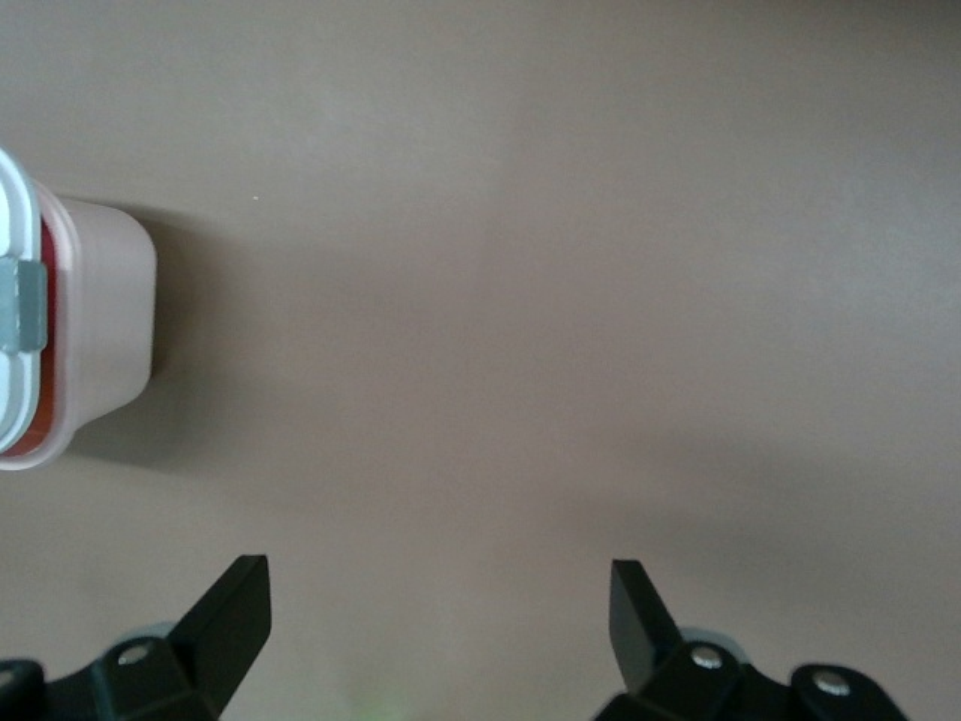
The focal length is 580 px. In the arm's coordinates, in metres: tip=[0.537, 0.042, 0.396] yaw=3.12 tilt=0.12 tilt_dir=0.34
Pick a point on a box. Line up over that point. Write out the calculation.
Box: pixel (98, 331)
Where the gripper would land: (514, 360)
Error right in the picture ≈ -0.324 m
Error up in the picture ≈ 0.042 m
Picture right, in the arm's axes = (cos(yaw), sin(yaw)) = (cos(3.12), sin(3.12)) = (-1.000, 0.022)
Picture up, in the arm's axes = (-sin(yaw), cos(yaw)) = (-0.022, -1.000)
Move = error right * picture right + error up * picture up = -0.324 * (-1.000, 0.022) + 0.042 * (-0.022, -1.000) = (0.323, -0.049) m
Target = tip + move = (0.537, 0.042) + (0.323, -0.049) = (0.860, -0.007) m
Distance to move = sqrt(0.323^2 + (-0.049)^2) = 0.327 m
Already lined up (within 0.02 m)? 0.327 >= 0.02, so no
